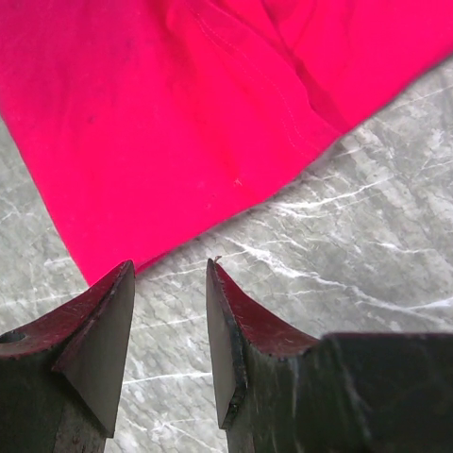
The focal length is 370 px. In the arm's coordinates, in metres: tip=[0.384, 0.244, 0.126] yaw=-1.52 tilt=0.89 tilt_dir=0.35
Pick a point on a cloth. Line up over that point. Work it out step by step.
Cloth: pixel (159, 117)
Where the gripper would land: (231, 246)
Error right in the picture: about -0.050 m
Error up in the picture: about 0.090 m
Picture right, in the arm's axes = (cos(yaw), sin(yaw)) = (cos(-1.52), sin(-1.52)) = (0.051, -0.999)
Picture up, in the arm's axes = (-sin(yaw), cos(yaw)) = (0.999, 0.051)
Move = error right * picture right + error up * picture up = -0.050 * (0.051, -0.999) + 0.090 * (0.999, 0.051) = (0.087, 0.055) m
Target = tip + move = (0.384, 0.244) + (0.087, 0.055) = (0.471, 0.299) m
Length of the move = sqrt(0.087^2 + 0.055^2) = 0.103 m
Lined up before the move (within 0.02 m)? 0.103 >= 0.02, so no
